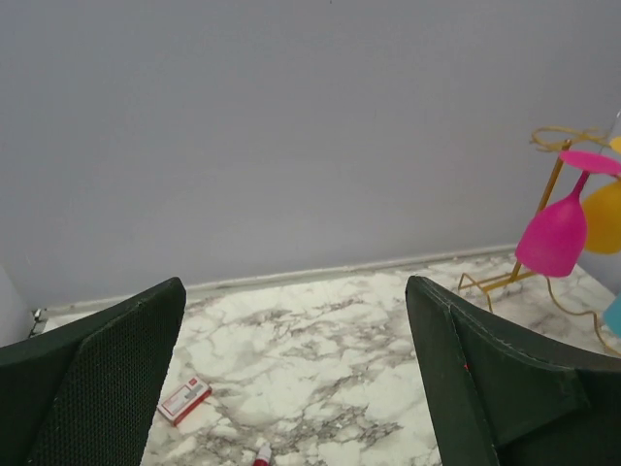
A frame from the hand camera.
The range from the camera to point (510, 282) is 73.7 cm.
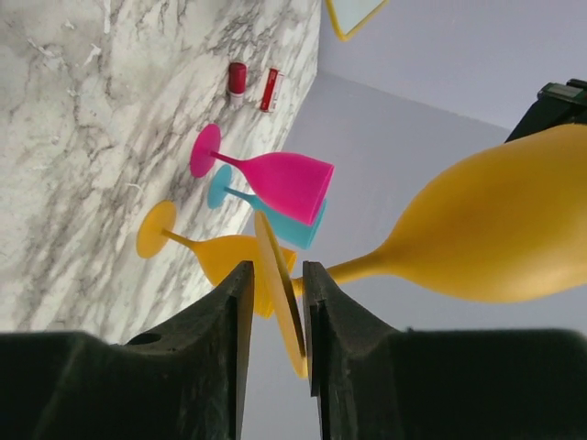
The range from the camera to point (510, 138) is 22.4 cm.
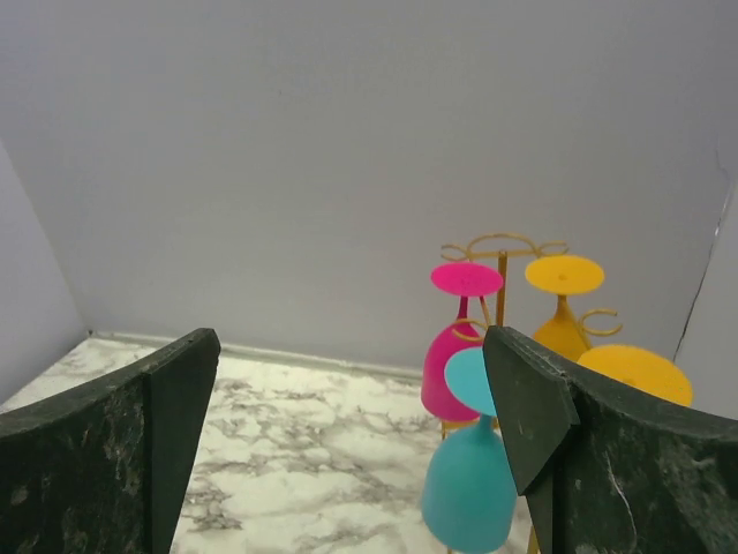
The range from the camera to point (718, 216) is 61.7 cm.
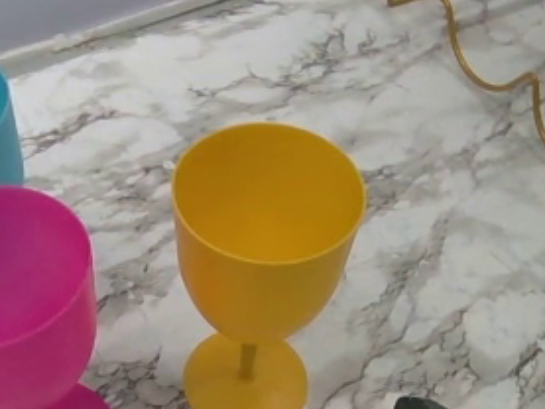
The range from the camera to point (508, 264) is 53.2 cm.
